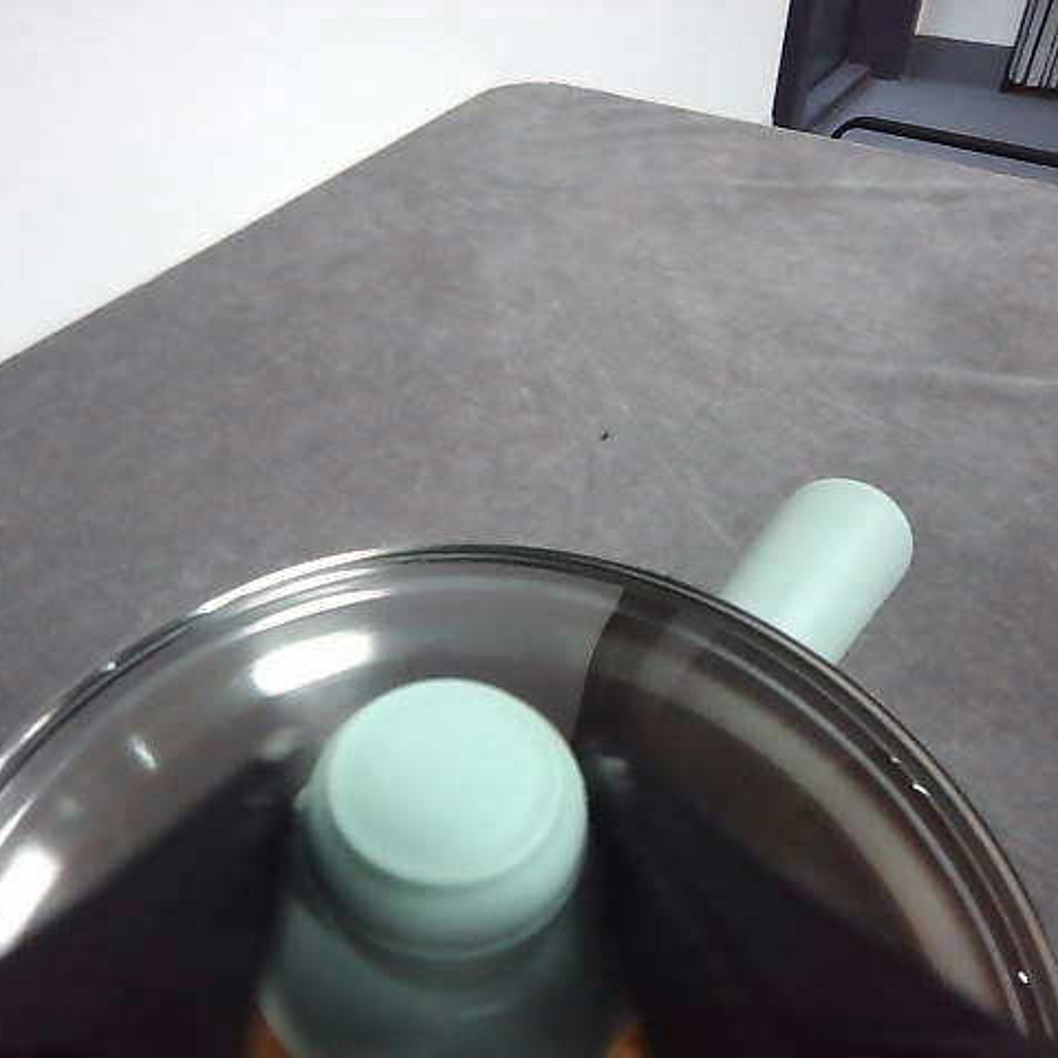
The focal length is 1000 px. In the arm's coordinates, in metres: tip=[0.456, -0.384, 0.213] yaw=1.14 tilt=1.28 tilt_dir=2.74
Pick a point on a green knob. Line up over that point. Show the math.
Green knob: at (452, 805)
Going straight down, the gripper lands at: (449, 770)
Gap right in the image ≈ 0.001 m
Gap up in the image ≈ -0.014 m
Image right, in the arm's axes = (cos(yaw), sin(yaw)) = (cos(1.14), sin(1.14)) = (0.418, 0.909)
Image up, in the arm's axes = (-sin(yaw), cos(yaw)) = (-0.909, 0.418)
Move = gap right × image right + gap up × image up = 0.001 × (0.418, 0.909) + (-0.014) × (-0.909, 0.418) = (0.013, -0.005) m
Goal = tip + move = (0.456, -0.384) + (0.013, -0.005) = (0.469, -0.389) m
Length of the move = √(0.013² + (-0.005)²) = 0.014 m
Lined up to begin with (within 0.02 m)? 0.014 < 0.02, so yes
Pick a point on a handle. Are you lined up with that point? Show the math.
Handle: at (823, 563)
Going straight down, the gripper lands at: (449, 770)
Gap right in the image ≈ 0.079 m
Gap up in the image ≈ 0.092 m
Image right, in the arm's axes = (cos(yaw), sin(yaw)) = (cos(1.14), sin(1.14)) = (0.418, 0.909)
Image up, in the arm's axes = (-sin(yaw), cos(yaw)) = (-0.909, 0.418)
Move = gap right × image right + gap up × image up = 0.079 × (0.418, 0.909) + 0.092 × (-0.909, 0.418) = (-0.051, 0.110) m
Goal = tip + move = (0.456, -0.384) + (-0.051, 0.110) = (0.405, -0.274) m
Length of the move = √((-0.051)² + 0.110²) = 0.121 m
Lined up (within 0.02 m)? 0.121 ≥ 0.02, so no
